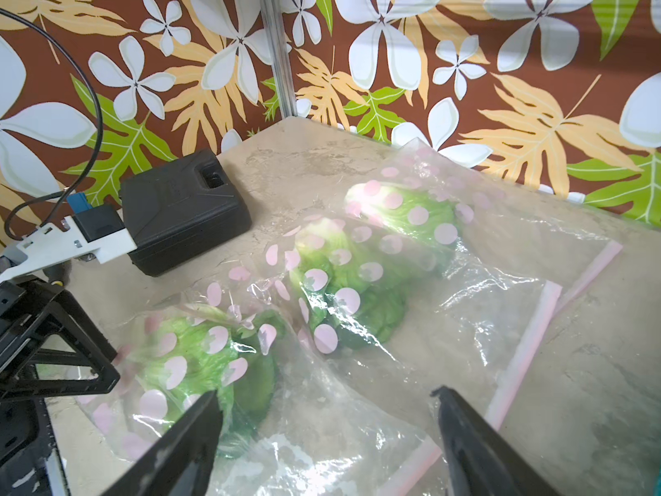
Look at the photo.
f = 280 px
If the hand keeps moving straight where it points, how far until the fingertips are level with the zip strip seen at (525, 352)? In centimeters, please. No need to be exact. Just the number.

17

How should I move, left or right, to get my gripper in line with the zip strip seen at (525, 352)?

right

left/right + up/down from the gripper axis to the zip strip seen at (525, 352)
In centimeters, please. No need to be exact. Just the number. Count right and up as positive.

22, -15

